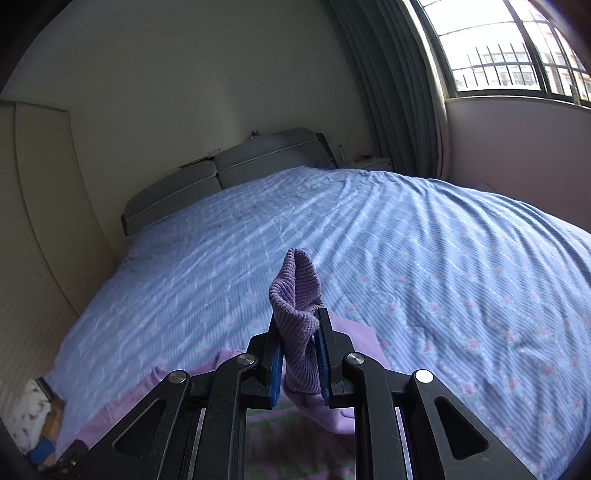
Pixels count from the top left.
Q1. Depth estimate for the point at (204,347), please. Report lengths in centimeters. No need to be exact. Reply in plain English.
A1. Along the camera's viewing axis, the point at (204,347) is 35 cm out.

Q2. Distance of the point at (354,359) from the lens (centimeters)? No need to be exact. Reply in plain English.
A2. The camera sees the point at (354,359) at a depth of 7 cm.

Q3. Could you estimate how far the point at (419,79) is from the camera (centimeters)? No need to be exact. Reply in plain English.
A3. Seen from the camera, the point at (419,79) lies at a depth of 105 cm.

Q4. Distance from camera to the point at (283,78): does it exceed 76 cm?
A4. Yep

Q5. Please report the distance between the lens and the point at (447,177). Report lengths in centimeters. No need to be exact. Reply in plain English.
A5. The z-distance from the camera to the point at (447,177) is 136 cm.

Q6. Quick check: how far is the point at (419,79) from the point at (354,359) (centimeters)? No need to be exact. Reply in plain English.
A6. The 3D distance between the point at (419,79) and the point at (354,359) comes to 178 cm.

